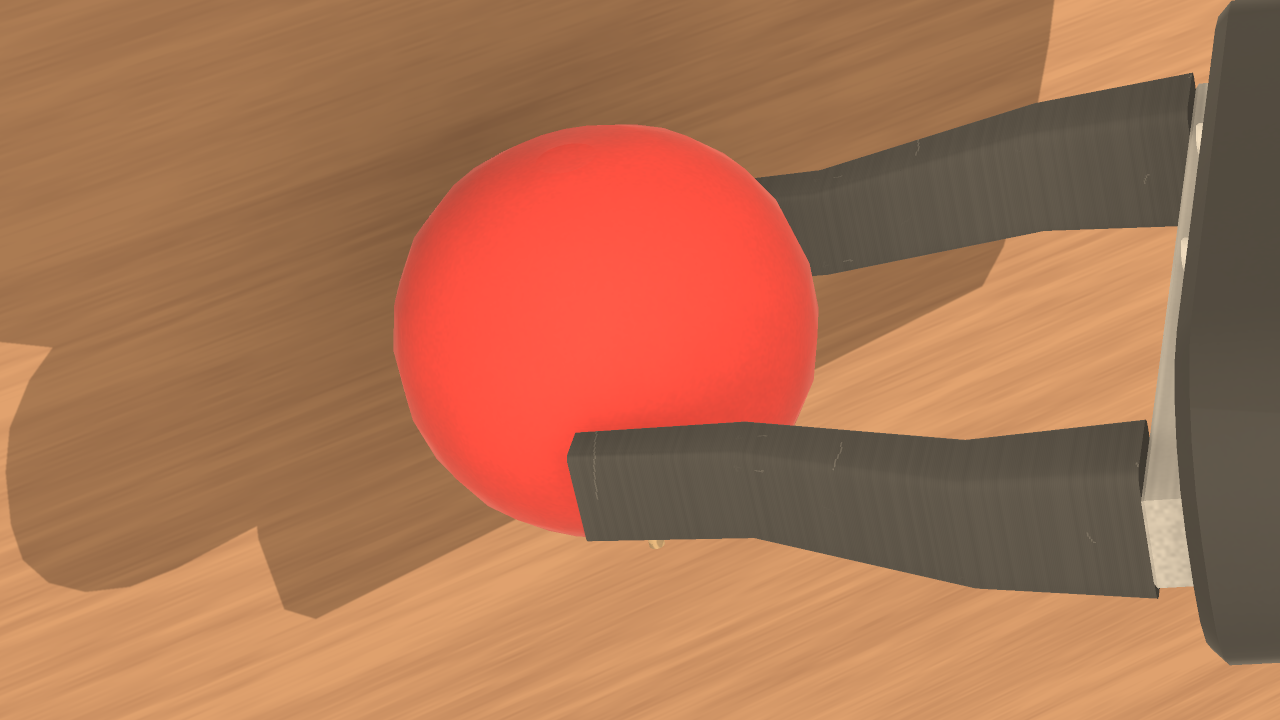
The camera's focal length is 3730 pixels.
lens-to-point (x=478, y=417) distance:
0.55m.
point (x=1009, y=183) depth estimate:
0.59m.
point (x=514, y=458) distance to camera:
0.55m.
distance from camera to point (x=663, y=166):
0.55m.
